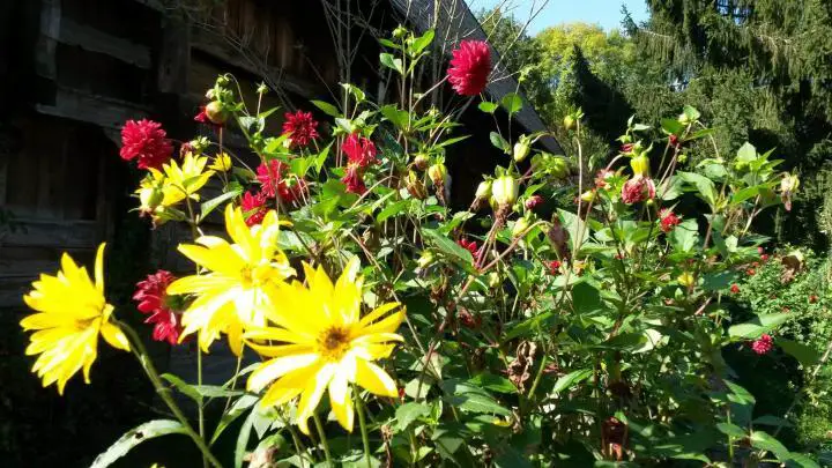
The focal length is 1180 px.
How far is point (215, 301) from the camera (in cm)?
77.3
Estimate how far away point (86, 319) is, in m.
0.795
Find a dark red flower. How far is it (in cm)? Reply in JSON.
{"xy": [160, 306], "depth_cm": 88.0}
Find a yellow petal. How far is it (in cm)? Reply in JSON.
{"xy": [313, 395], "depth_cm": 72.8}
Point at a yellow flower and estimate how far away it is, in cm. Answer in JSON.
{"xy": [324, 346], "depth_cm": 74.2}
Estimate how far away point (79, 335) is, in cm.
79.4
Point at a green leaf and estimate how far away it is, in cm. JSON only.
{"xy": [472, 399], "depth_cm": 87.2}
